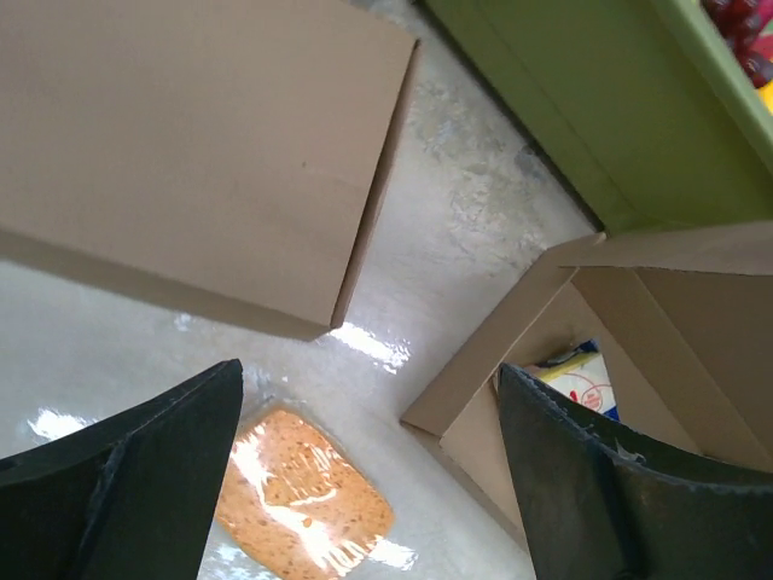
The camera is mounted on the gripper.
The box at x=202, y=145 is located 15.5 cm from the end effector's fingertips.
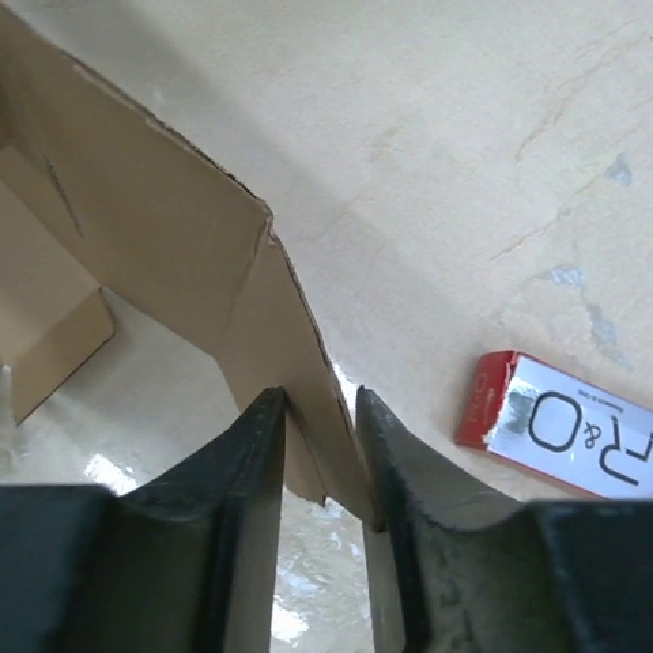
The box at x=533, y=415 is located 13.3 cm from the end effector's fingertips.
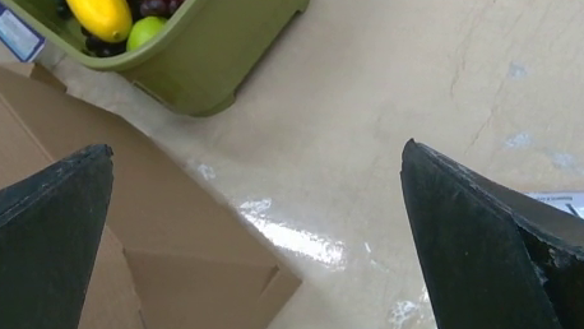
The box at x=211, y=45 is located 34.1 cm from the end effector's fingertips.
